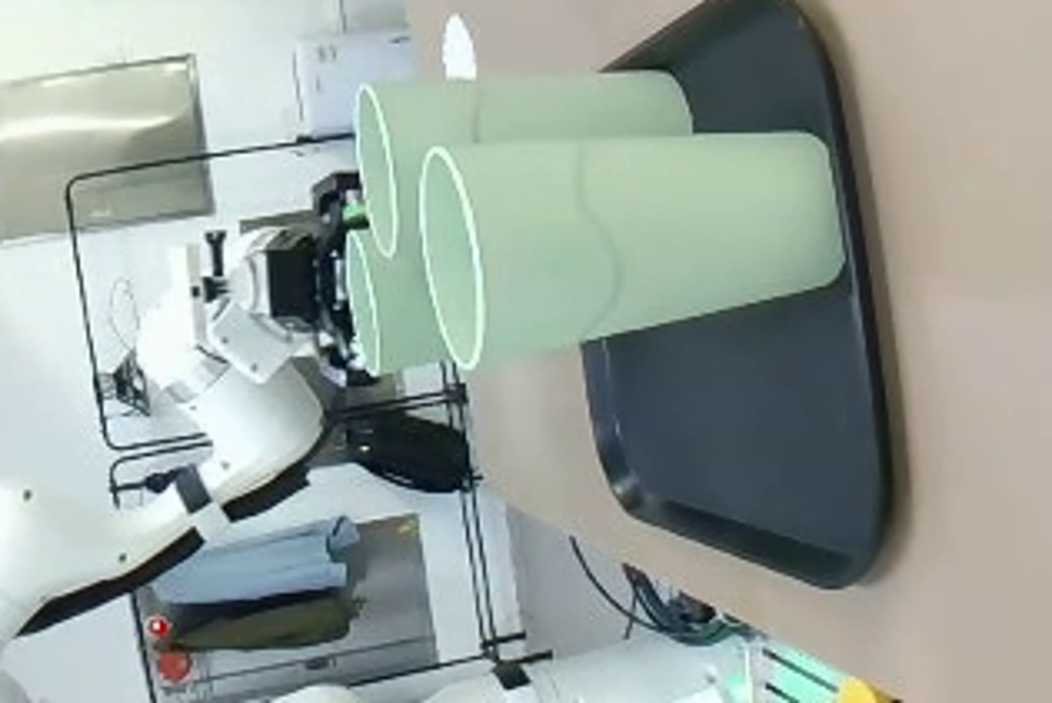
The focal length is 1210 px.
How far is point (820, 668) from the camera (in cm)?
85.2
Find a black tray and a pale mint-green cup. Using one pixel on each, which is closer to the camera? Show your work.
Black tray: at (740, 418), depth ≈ 58.3 cm
Pale mint-green cup: at (560, 248), depth ≈ 42.1 cm
Comparison: 42.1 < 58.3
Closer to the camera: pale mint-green cup
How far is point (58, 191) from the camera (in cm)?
422.5
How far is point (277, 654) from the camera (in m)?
4.286
